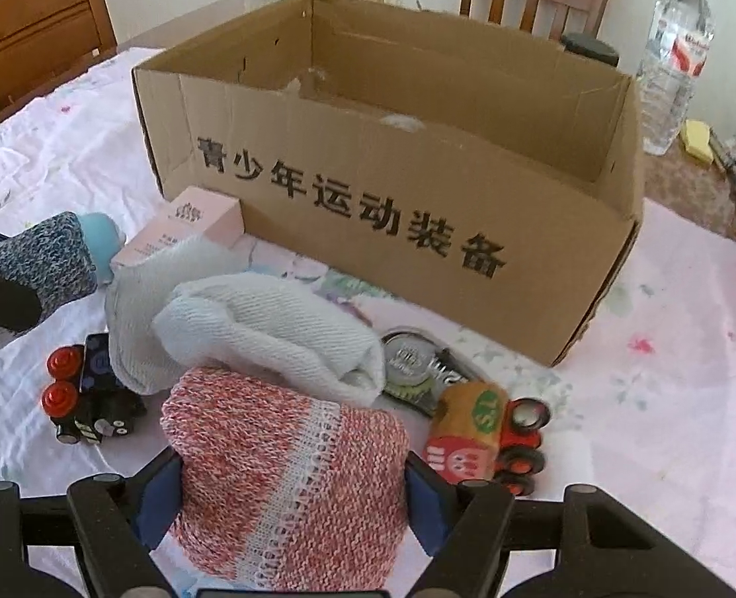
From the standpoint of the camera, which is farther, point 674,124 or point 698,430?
point 674,124

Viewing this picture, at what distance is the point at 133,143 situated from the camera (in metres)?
0.381

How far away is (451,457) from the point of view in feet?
0.638

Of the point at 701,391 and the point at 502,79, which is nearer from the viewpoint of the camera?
the point at 701,391

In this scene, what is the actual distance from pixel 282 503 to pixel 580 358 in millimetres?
213

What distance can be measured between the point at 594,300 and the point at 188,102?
0.784ft

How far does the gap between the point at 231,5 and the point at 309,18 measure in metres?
0.420

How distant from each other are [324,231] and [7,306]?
17.6 cm

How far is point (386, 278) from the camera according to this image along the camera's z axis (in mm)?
277

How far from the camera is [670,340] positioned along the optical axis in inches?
11.09

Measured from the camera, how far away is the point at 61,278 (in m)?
0.165

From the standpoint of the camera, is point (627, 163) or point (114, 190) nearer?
point (627, 163)

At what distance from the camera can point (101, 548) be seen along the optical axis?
0.192 feet

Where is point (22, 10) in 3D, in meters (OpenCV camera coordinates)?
(-0.482, -0.450, 0.502)

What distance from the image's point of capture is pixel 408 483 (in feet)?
0.381

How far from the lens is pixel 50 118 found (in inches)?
16.49

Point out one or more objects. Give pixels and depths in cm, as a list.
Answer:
- green label [485, 410]: 18.8 cm
- red-and-white knitted roll [289, 477]: 11.2 cm
- round metal tin [409, 363]: 24.1 cm

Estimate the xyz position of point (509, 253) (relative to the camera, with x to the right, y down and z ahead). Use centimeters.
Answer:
(6.7, -2.2, 22.4)
